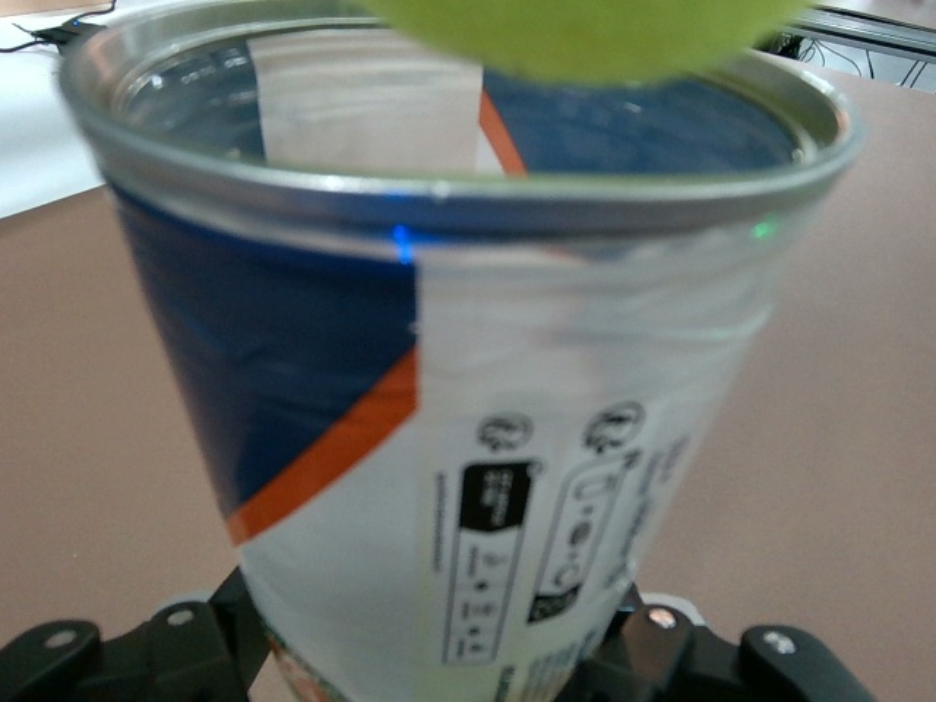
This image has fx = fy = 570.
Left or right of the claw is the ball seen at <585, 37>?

Right.

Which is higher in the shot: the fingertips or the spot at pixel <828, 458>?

The spot at pixel <828, 458>.

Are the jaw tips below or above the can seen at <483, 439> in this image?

Below.

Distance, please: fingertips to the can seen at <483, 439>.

Approximately 112 mm.

